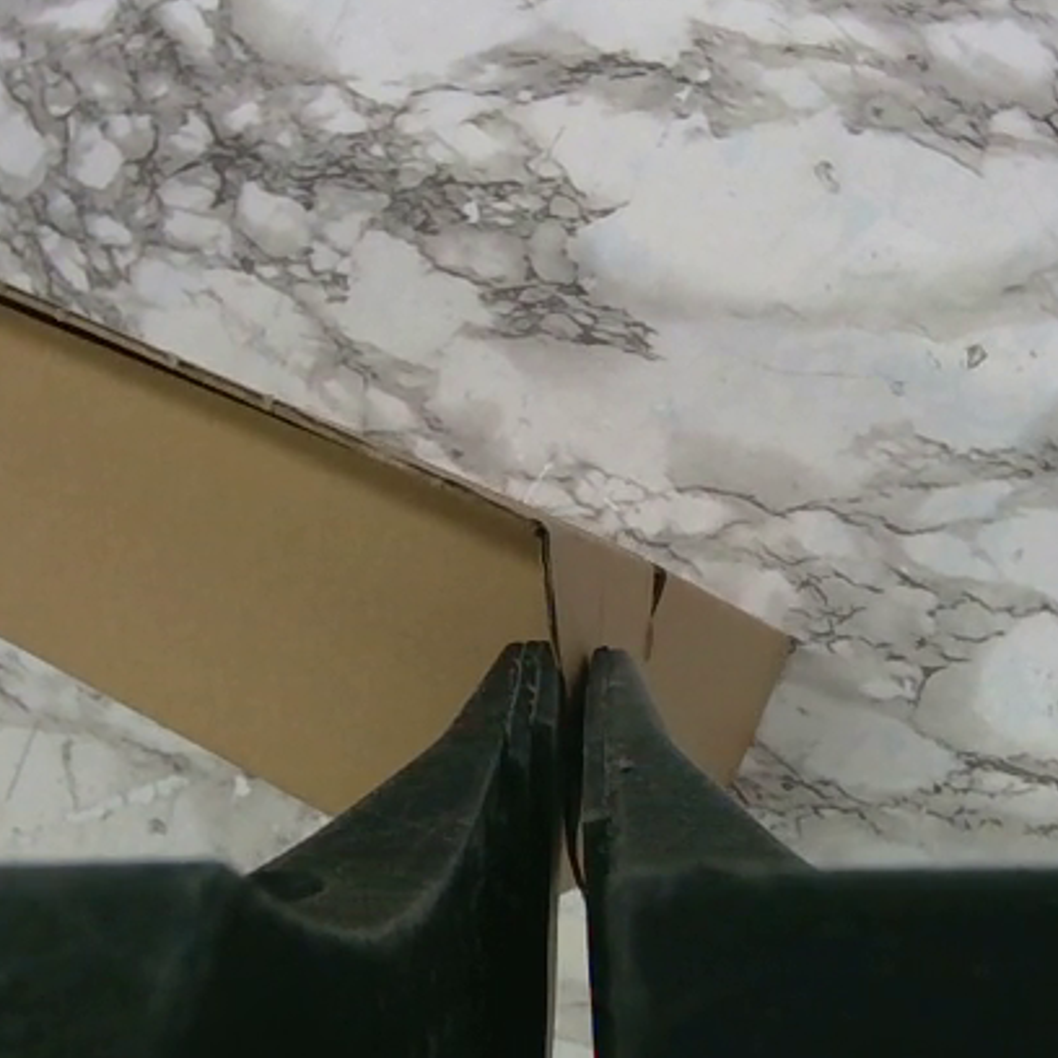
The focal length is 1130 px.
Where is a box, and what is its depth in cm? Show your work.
Pixel: (268, 579)
Opposite edges: (30, 649), (158, 353)
Size in pixels = √((158 − 30)² + (649 − 353)²) = 322 px
Actual size ≈ 6.0 cm
Distance = focal length × actual size / size in pixels = 1130 × 6.0 / 322 = 21.1 cm
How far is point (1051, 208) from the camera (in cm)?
35.5
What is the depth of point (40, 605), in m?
0.209
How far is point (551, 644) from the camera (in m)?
0.155
